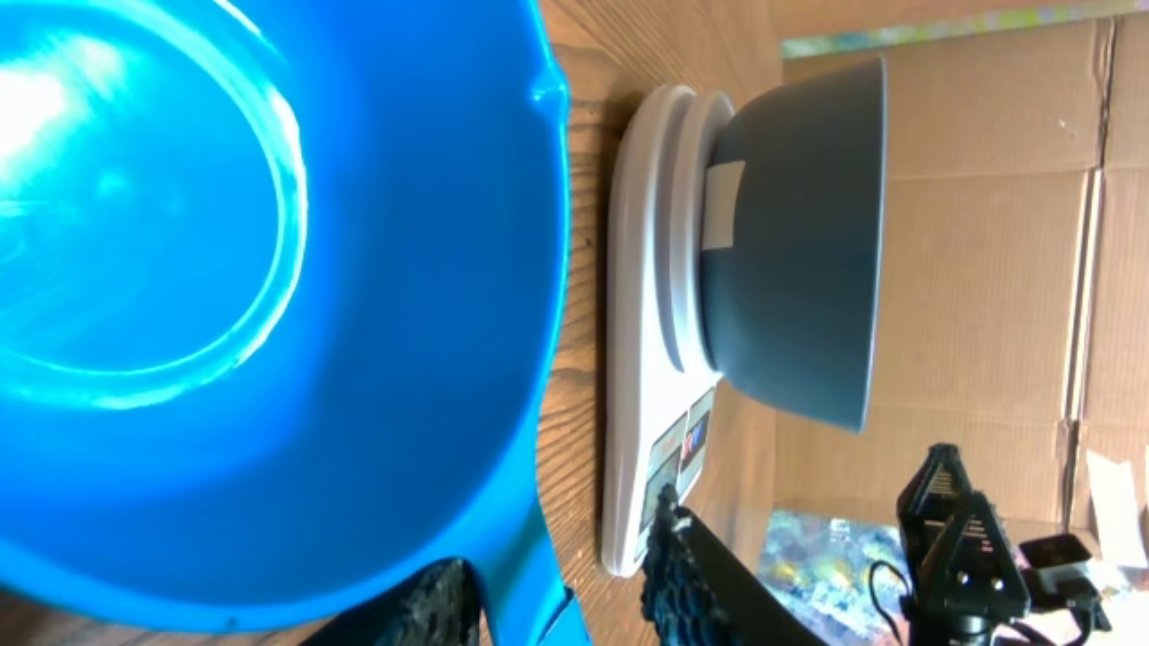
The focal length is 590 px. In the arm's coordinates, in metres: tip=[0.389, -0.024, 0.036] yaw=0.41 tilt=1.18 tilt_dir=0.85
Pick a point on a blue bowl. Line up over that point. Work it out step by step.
Blue bowl: pixel (284, 209)
Spot straight below the gripper: (331, 482)
Gap right in the picture ≈ -0.010 m
Gap up in the picture ≈ 0.054 m
Picture right, in the arm's axes = (cos(yaw), sin(yaw)) = (cos(0.41), sin(0.41)) = (0.917, 0.399)
Picture up, in the arm's axes = (-sin(yaw), cos(yaw)) = (-0.399, 0.917)
Move = gap right · picture right + gap up · picture up = -0.010 · (0.917, 0.399) + 0.054 · (-0.399, 0.917) = (-0.031, 0.046) m
New position = tip + move = (0.389, -0.024) + (-0.031, 0.046) = (0.358, 0.022) m
Length of the move = √((-0.031)² + 0.046²) = 0.055 m
Lined up to begin with (within 0.02 m)? 0.055 ≥ 0.02, so no
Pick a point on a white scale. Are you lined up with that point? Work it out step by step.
White scale: pixel (665, 377)
Spot straight below the gripper: (331, 482)
Gap right in the picture ≈ 0.162 m
Gap up in the picture ≈ 0.002 m
Picture right, in the arm's axes = (cos(yaw), sin(yaw)) = (cos(0.41), sin(0.41)) = (0.917, 0.399)
Picture up, in the arm's axes = (-sin(yaw), cos(yaw)) = (-0.399, 0.917)
Move = gap right · picture right + gap up · picture up = 0.162 · (0.917, 0.399) + 0.002 · (-0.399, 0.917) = (0.148, 0.066) m
New position = tip + move = (0.389, -0.024) + (0.148, 0.066) = (0.537, 0.042) m
Length of the move = √(0.148² + 0.066²) = 0.162 m
Lined up (within 0.02 m)? 0.162 ≥ 0.02, so no
